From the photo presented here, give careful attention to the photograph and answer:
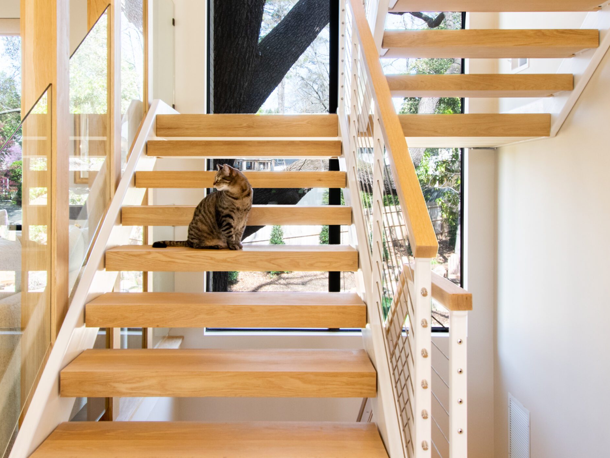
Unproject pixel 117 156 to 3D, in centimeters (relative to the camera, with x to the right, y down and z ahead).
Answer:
(-101, -39, 283)

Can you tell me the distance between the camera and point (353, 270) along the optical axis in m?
2.51

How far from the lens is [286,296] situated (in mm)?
2443

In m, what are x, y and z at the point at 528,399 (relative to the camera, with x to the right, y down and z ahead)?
(1.68, 1.29, 4.13)

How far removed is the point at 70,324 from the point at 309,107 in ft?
10.5

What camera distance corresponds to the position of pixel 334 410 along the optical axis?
15.2ft

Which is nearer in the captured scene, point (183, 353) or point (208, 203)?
point (183, 353)

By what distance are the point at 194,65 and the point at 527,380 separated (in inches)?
145

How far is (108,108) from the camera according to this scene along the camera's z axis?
268 centimetres

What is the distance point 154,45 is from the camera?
148 inches

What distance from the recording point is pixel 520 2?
106 inches

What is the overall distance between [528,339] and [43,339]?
349cm

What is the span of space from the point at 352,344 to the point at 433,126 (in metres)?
2.14

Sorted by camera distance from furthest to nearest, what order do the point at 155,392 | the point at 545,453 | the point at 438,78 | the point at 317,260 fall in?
the point at 545,453 > the point at 438,78 > the point at 317,260 > the point at 155,392

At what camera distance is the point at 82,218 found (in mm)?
2345

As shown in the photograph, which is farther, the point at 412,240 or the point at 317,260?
the point at 317,260

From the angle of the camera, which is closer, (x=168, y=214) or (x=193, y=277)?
(x=168, y=214)

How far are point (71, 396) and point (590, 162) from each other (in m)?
2.97

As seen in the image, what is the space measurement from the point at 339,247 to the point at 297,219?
0.27m

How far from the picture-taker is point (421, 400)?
140 cm

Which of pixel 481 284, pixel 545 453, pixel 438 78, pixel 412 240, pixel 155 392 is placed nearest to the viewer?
pixel 412 240

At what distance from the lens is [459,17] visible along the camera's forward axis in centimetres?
492

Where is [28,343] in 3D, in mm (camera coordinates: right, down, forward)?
(-967, 399, 1810)
